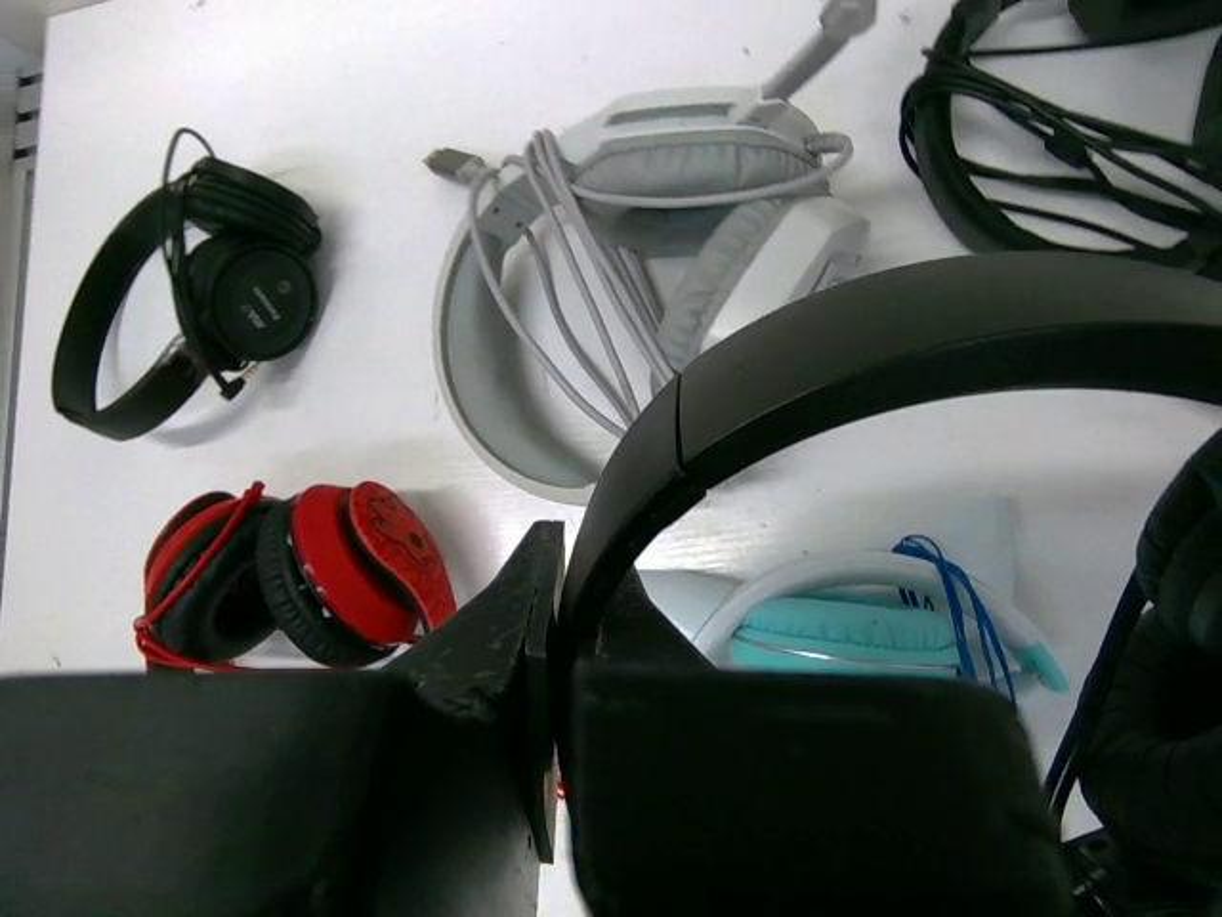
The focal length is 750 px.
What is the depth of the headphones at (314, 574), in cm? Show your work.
Physical size: about 13.6 cm
Opposite edges: (146, 579), (445, 571)
Size in pixels = sqrt((445 - 146)^2 + (579 - 571)^2) = 299 px
Depth = focal length * physical size / size in pixels = 750 * 13.6 / 299 = 34.1 cm
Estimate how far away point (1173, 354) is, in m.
0.069
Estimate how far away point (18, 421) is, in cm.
48.8
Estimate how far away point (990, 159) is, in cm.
36.0
